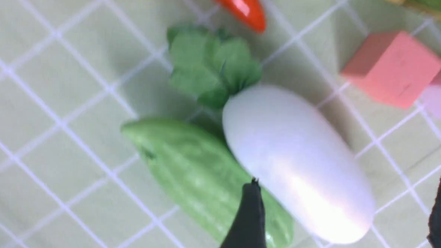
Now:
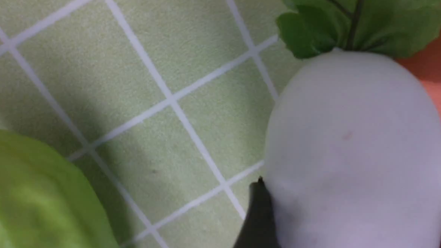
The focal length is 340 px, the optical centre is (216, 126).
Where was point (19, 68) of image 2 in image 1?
[110, 93]
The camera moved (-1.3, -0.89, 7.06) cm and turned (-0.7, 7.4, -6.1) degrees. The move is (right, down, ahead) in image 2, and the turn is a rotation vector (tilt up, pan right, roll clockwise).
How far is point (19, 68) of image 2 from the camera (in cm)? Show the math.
Same point in image 1: (110, 93)
Lens distortion: small
With the camera's turn undone = (110, 93) rotated by (0.7, -7.4, 6.1) degrees = (64, 73)
Shift in x = 64 − 19 = 45 px
Pixels from centre = 64 − 216 = -152 px
Depth = (focal length × move right − pixels from centre × move ahead) ÷ shift = (340 × (-1.3) − (-152) × 7.06) ÷ 45 = (-442 − (-1073.12)) ÷ 45 = 631.12 ÷ 45 = 14.0 cm
